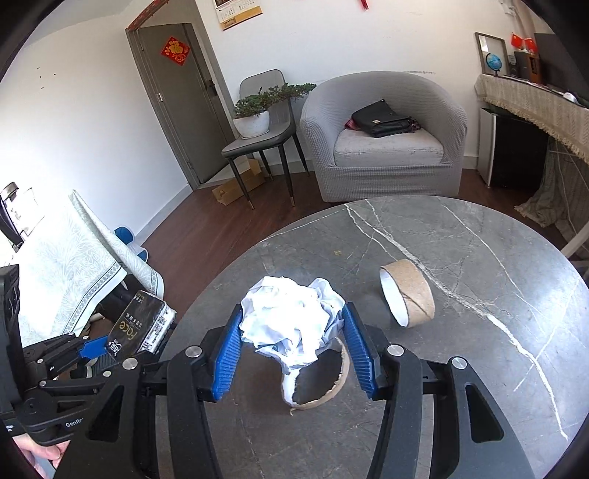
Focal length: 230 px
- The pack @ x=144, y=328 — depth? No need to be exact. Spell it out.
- Fifteen centimetres.
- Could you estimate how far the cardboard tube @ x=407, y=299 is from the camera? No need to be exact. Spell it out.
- Thirteen centimetres.
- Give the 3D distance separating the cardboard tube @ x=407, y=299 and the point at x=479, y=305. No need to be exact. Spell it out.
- Nine centimetres.
